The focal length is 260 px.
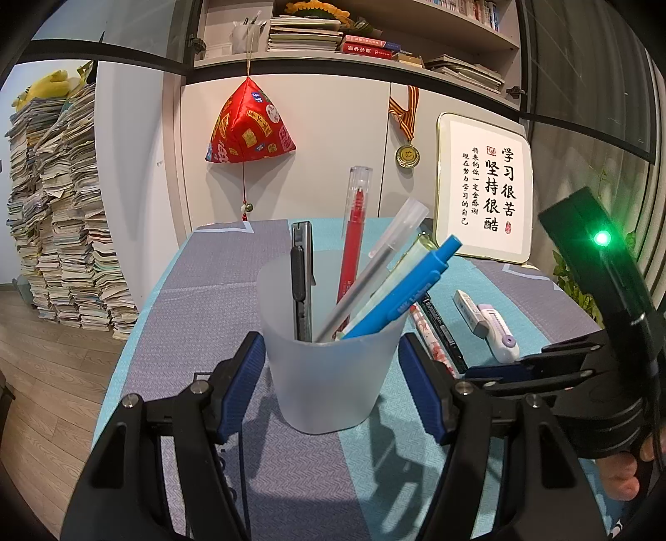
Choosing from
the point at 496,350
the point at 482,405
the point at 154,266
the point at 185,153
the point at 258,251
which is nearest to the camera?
the point at 482,405

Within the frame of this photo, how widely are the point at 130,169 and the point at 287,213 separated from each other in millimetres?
434

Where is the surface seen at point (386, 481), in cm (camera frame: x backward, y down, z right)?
(-11.0, 12.3, 3.1)

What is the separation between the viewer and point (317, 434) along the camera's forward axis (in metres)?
0.137

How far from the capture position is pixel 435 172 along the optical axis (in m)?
0.638

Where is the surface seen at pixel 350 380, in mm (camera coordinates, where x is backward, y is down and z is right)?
(-103, 47, 7)

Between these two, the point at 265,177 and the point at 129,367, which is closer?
the point at 129,367

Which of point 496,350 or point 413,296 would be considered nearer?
point 413,296

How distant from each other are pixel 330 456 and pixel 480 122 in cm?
48.9

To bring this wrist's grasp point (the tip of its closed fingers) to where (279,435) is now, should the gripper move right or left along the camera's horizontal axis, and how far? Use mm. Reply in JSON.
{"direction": "left", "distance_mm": 35}

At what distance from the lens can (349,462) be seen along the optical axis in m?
0.121

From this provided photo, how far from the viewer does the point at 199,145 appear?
50.0cm

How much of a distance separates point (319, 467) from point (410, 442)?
59 millimetres

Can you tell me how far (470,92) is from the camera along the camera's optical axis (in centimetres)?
54.0

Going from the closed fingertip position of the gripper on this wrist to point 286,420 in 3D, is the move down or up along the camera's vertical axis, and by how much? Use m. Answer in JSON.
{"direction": "down", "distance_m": 0.060}

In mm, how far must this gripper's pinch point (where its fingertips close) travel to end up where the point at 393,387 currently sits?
79

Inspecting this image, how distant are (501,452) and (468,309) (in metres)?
0.149

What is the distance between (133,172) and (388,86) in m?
0.656

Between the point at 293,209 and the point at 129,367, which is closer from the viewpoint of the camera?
the point at 129,367

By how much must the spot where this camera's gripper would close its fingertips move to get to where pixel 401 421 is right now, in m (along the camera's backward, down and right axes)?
(-0.016, 0.066, 0.046)

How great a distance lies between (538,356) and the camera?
12.6cm

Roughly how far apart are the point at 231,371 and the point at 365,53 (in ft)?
2.302

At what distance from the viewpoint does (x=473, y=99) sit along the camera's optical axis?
0.553 m

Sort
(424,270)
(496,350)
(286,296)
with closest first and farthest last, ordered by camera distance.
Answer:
(424,270) → (286,296) → (496,350)

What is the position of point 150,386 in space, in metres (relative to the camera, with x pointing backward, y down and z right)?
(-0.143, 0.088, -0.140)

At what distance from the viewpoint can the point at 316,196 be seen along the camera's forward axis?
627mm

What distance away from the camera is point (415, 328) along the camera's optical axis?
22.6cm
